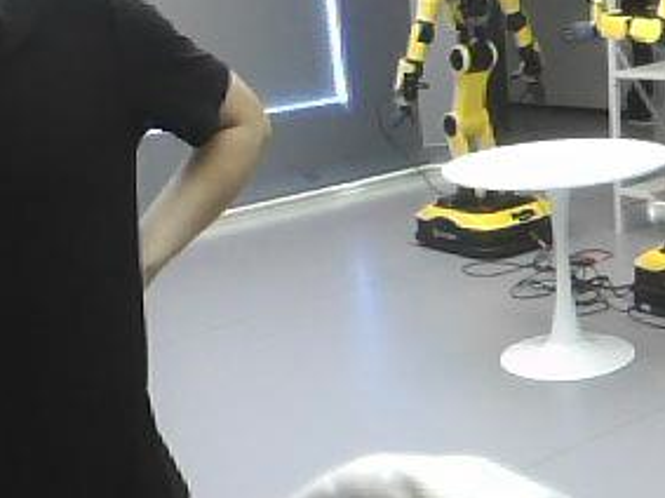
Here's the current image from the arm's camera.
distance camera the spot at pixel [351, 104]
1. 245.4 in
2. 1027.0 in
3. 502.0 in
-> 1.
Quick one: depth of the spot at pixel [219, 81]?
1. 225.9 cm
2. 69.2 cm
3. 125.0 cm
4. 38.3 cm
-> 3.
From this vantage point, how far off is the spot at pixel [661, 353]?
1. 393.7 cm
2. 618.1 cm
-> 1.
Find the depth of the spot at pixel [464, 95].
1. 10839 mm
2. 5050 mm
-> 2.
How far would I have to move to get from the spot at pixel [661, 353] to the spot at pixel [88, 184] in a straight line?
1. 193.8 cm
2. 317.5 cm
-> 2.
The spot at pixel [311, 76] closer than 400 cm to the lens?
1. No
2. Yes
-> 1.
